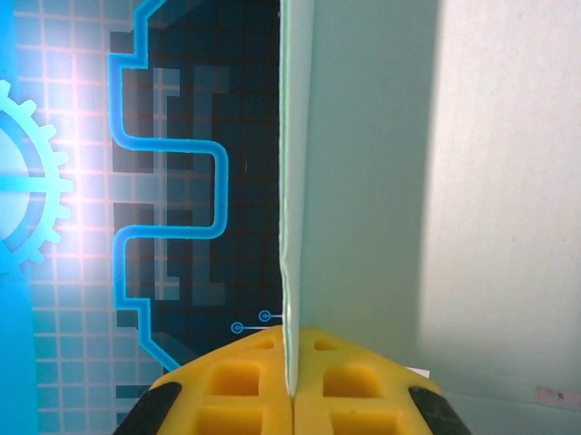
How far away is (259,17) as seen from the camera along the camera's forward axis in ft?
1.47

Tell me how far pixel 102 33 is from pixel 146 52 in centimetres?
5.7

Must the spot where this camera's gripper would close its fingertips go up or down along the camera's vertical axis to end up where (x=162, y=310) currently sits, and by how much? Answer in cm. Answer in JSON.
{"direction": "down", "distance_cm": 9.7}

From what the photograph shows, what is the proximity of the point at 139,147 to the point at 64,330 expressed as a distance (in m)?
0.28

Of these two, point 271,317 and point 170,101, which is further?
point 271,317

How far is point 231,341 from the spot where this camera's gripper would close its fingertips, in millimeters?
449

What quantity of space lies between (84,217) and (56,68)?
19.0 centimetres

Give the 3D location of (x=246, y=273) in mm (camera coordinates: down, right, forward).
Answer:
(79, -62, 496)

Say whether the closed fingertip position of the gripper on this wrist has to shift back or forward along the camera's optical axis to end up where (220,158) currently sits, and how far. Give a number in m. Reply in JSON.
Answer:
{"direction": "forward", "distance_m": 0.377}

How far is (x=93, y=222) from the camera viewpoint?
46.8 centimetres

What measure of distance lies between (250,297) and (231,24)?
36.5cm

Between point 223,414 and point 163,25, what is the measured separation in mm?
494

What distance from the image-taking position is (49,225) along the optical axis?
46.4 centimetres

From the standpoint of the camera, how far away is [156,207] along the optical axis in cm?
47.3

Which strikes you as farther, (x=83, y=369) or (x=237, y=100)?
(x=83, y=369)

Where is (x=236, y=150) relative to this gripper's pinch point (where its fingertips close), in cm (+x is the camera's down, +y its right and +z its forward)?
(-12.2, -7.3, 37.8)

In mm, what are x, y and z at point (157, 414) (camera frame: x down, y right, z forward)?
(31, -21, 55)

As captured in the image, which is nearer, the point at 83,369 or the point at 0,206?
the point at 0,206

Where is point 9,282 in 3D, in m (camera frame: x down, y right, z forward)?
(0.088, -0.378, 0.471)

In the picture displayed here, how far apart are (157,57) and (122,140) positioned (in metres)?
0.12

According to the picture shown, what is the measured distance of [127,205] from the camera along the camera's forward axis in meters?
0.47

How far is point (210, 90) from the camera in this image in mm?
457

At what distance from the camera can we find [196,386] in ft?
0.20

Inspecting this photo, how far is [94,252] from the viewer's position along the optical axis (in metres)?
0.47

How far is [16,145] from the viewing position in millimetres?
447
